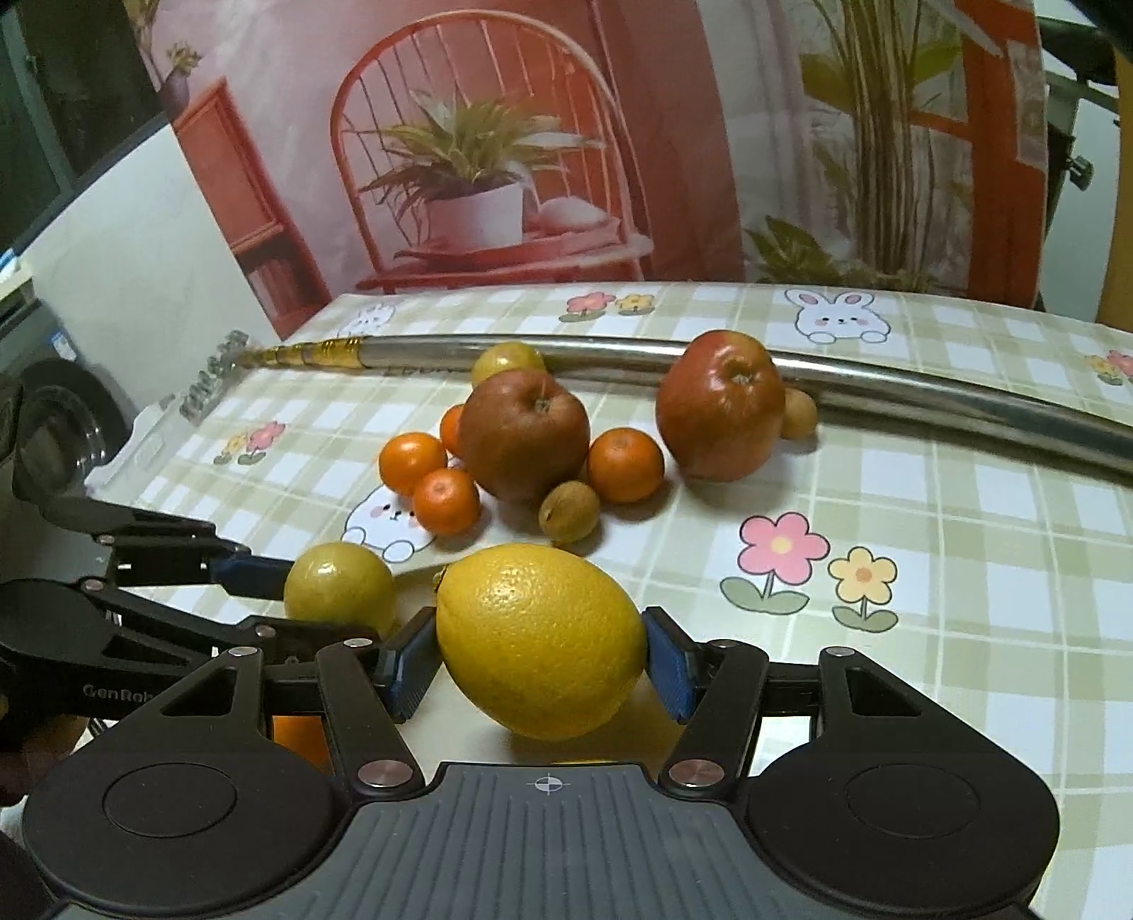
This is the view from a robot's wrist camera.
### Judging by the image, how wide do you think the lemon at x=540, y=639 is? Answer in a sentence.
The width across the lemon at x=540, y=639 works out to 5.3 centimeters.

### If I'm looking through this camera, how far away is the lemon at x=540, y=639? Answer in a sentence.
The estimated depth of the lemon at x=540, y=639 from the camera is 12.1 centimeters.

